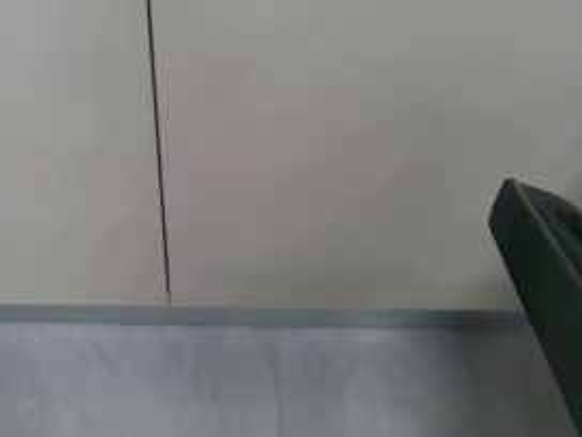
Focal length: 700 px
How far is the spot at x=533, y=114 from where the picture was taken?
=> ~0.598m
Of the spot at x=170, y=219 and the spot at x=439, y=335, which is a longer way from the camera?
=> The spot at x=439, y=335
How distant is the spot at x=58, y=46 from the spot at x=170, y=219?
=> ~0.210m
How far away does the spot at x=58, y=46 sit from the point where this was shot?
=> ~0.497m
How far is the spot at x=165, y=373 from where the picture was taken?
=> ~0.851m
